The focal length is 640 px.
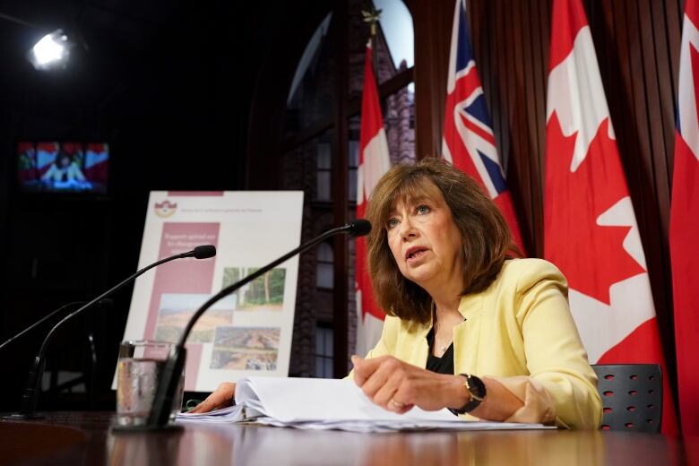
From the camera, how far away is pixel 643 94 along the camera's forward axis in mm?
2252

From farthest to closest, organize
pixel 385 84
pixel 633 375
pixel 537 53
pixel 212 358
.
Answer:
pixel 385 84, pixel 212 358, pixel 537 53, pixel 633 375

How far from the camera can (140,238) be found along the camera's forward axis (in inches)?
266

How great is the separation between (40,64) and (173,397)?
5.19 m

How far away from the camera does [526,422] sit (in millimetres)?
1055

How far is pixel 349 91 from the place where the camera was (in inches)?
195

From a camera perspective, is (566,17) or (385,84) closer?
(566,17)

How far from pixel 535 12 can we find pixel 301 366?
355 cm

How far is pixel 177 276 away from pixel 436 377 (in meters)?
2.91

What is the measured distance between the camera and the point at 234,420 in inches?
44.1

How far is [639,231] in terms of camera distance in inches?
86.0

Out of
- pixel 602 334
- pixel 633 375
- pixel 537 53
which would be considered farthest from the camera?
pixel 537 53

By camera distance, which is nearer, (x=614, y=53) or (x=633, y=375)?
(x=633, y=375)

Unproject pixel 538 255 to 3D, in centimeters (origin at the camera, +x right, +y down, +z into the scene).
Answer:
(79, 10, 266)

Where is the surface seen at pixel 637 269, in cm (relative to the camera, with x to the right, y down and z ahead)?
(91, 12, 202)

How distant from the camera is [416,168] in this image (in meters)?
1.81

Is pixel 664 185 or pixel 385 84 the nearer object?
pixel 664 185

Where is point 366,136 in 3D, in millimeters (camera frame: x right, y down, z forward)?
(103, -597, 3955)

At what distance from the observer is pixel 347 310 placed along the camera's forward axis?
15.5ft

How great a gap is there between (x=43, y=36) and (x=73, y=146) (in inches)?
51.4

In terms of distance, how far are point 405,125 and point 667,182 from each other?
8.04ft

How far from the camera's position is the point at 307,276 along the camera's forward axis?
5578 millimetres

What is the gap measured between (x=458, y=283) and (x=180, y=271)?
7.78 feet
